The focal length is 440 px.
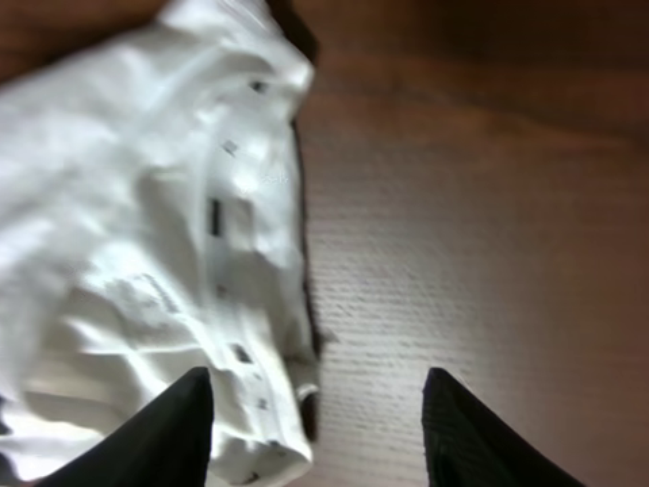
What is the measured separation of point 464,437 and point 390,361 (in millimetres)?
121

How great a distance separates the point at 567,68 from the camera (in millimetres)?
139

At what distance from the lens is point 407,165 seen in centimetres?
16.0

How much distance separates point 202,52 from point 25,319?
0.127 meters

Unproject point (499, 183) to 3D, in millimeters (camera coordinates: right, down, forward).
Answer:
(62, -21, 155)

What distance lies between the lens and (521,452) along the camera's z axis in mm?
62

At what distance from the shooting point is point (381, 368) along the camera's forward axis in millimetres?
192

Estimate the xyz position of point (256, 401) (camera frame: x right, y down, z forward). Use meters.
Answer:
(-0.029, 0.066, 0.184)

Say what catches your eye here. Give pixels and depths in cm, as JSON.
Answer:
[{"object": "collar", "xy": [234, 203], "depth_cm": 17.0}]

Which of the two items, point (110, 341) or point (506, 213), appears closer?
point (506, 213)

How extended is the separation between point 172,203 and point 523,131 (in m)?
0.130

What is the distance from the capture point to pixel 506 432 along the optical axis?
0.067 metres

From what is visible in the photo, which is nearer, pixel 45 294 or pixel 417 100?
pixel 417 100

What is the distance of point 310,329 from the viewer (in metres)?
0.193

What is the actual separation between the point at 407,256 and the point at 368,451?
101 millimetres

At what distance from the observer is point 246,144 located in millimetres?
162

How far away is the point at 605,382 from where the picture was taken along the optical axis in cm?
17.1
